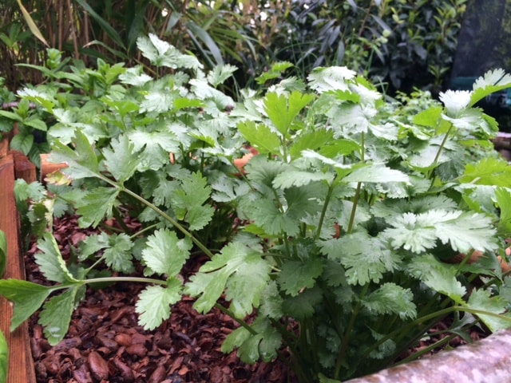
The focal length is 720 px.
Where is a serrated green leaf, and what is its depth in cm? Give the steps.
Pixel: (441, 230)
Edge pixels: (384, 230), (495, 231)
Span in pixels = sqrt((495 - 384)^2 + (231 - 230)^2) = 111 px
Physical span ≈ 6.7 cm
Distance from the camera = focal length * physical span / span in pixels = 720 * 6.7 / 111 = 43.5 cm
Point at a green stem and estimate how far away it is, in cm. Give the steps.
Pixel: (160, 214)
Edge pixels: (100, 174), (212, 254)
Span in pixels = sqrt((212 - 100)^2 + (254 - 174)^2) = 138 px
Physical span ≈ 9.9 cm
Distance from the camera = focal length * physical span / span in pixels = 720 * 9.9 / 138 = 51.7 cm
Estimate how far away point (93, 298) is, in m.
0.676
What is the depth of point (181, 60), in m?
0.728
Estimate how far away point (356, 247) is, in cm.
46.0
